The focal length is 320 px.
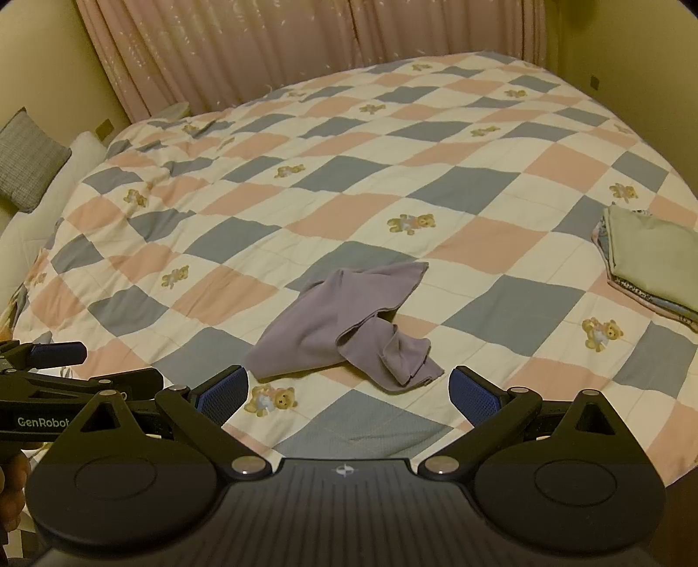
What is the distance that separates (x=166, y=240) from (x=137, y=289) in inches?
5.91

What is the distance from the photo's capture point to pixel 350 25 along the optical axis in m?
1.252

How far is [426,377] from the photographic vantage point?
0.370 meters

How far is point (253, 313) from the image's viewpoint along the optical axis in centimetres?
52.0

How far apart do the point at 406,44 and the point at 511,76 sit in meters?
0.845

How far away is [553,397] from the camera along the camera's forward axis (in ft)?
1.110

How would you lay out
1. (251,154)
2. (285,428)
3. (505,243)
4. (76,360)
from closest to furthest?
(76,360), (285,428), (505,243), (251,154)

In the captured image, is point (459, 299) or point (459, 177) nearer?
point (459, 299)

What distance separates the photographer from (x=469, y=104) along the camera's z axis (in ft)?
2.601

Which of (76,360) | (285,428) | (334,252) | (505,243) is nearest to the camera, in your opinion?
(76,360)

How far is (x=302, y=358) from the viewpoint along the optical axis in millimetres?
416

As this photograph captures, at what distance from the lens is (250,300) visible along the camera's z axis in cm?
54.3

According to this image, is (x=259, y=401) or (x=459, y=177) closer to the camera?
(x=259, y=401)

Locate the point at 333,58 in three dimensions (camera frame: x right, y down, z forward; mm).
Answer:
(-76, -1317, 1433)

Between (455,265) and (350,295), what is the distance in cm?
19.0

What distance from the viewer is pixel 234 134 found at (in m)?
0.926

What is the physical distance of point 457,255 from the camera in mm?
497

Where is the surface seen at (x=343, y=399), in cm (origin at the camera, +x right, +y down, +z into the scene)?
(-0.5, 12.8, 39.6)

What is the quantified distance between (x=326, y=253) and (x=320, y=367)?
8.59 inches

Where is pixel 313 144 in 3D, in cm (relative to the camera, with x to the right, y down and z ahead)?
(-9.1, -40.7, 79.2)

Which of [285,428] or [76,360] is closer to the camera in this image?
[76,360]

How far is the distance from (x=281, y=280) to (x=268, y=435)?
0.265 metres

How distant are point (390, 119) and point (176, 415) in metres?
0.916
